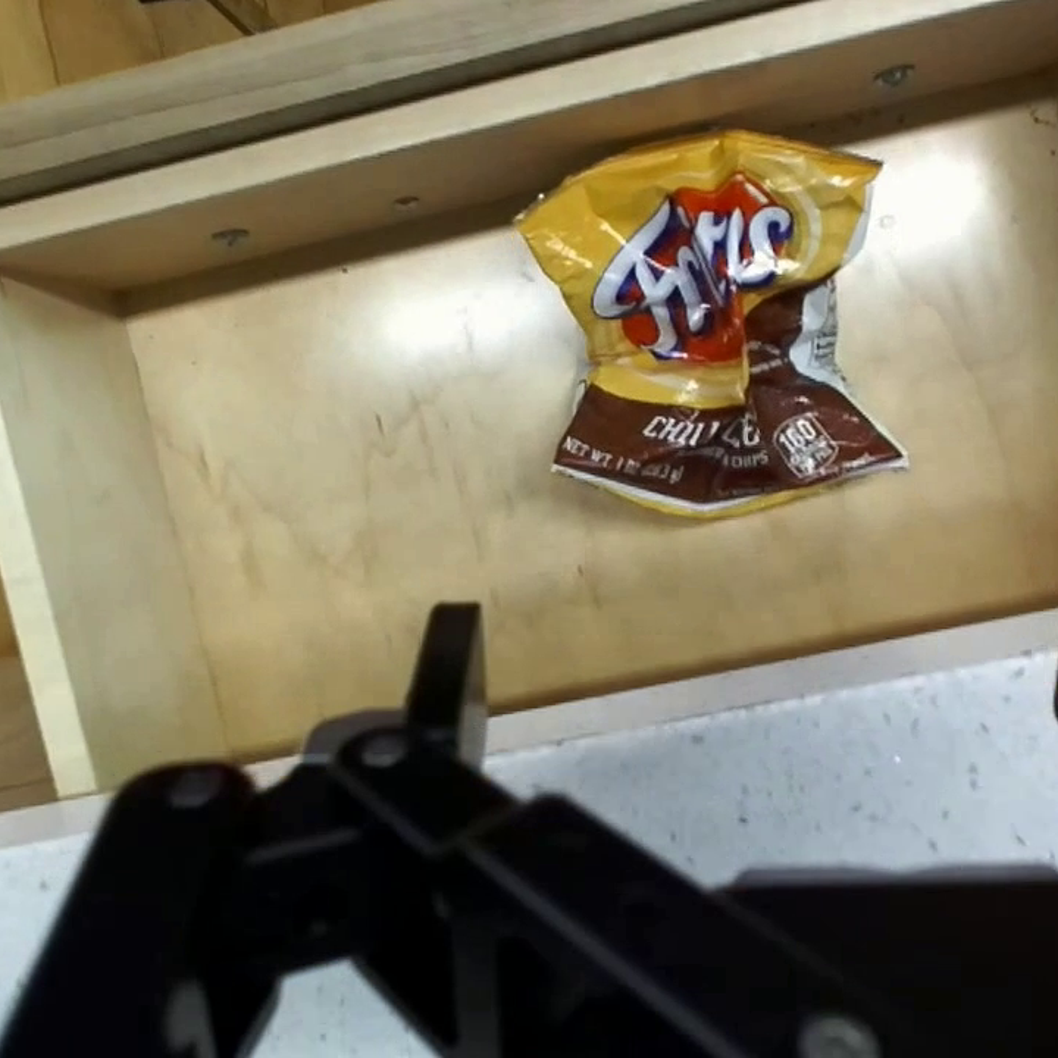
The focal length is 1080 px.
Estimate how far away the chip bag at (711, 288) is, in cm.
34.8
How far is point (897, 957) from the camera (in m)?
0.087
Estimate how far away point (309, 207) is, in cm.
33.8
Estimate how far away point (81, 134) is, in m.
0.289
